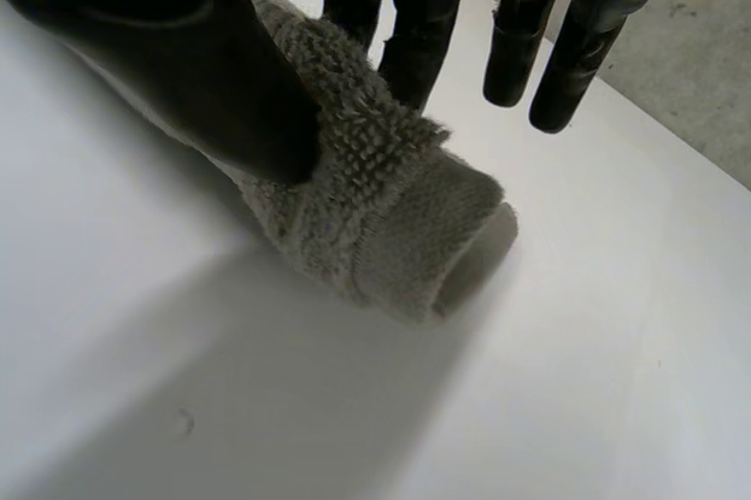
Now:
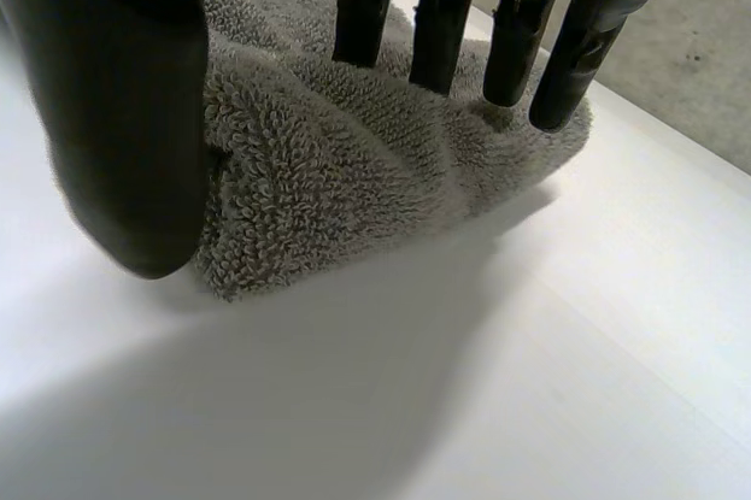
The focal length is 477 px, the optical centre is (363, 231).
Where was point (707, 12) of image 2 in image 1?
out of view
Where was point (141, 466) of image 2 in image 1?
out of view
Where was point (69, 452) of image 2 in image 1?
out of view
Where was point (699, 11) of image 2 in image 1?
out of view
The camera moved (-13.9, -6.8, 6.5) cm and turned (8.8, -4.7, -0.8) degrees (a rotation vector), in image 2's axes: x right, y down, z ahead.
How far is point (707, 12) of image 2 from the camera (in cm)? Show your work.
Match in image 1: out of view, so can't triangulate
Estimated depth ~ 54.5 cm
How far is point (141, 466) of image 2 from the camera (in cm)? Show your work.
Match in image 1: out of view, so can't triangulate
Estimated depth ~ 10.4 cm
